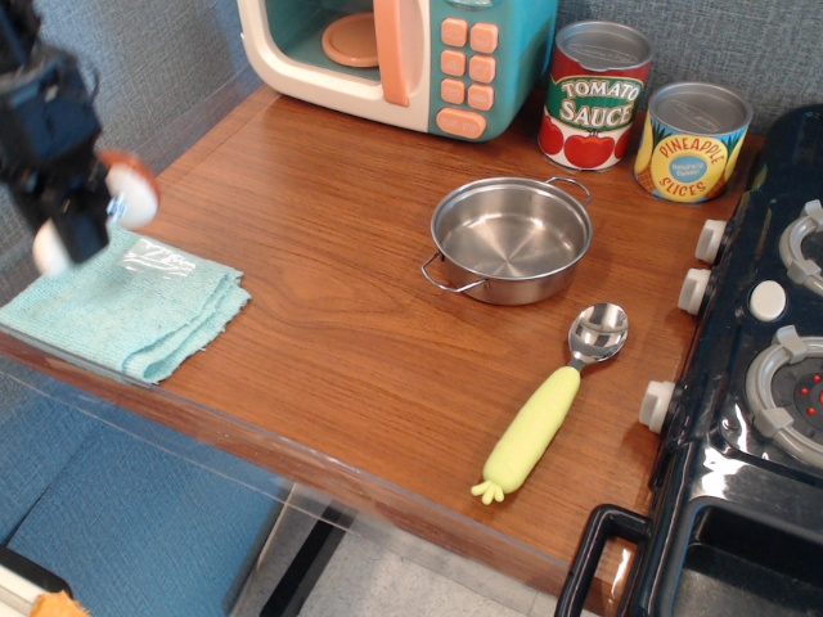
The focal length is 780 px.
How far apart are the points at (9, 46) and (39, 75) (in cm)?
1.9
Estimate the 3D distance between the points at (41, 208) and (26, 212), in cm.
0.8
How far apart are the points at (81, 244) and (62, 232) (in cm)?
1.2
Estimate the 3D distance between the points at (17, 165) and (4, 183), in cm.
2.6
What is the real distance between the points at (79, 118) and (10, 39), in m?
0.054
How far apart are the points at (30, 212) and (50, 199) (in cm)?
3.1
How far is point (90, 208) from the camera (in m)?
0.413
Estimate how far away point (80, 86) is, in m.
0.411
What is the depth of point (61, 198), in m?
0.410
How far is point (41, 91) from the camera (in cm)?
39.2
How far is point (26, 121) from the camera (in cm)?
39.0
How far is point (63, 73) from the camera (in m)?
0.400
